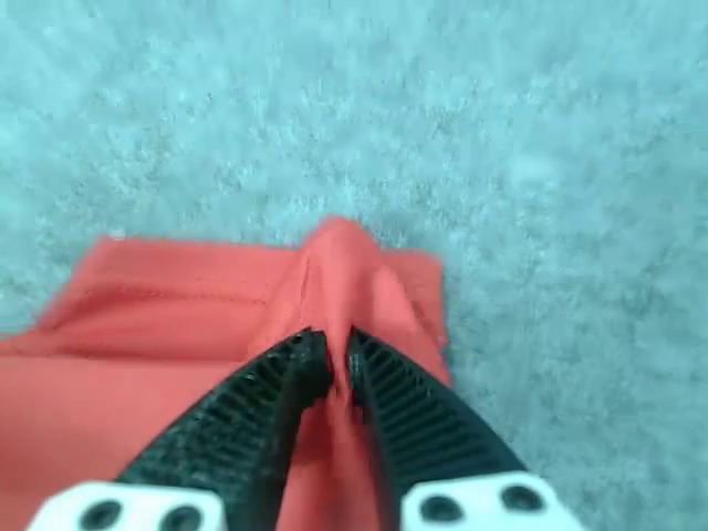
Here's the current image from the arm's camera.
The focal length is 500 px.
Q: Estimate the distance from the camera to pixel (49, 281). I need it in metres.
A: 0.164
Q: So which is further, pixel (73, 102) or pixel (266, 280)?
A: pixel (73, 102)
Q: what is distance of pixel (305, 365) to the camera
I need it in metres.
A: 0.114
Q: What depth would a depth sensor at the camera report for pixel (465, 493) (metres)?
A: 0.077
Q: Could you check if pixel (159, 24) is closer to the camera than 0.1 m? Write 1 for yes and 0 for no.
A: 0
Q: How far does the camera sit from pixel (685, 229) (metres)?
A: 0.162
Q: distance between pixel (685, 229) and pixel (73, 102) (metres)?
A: 0.209
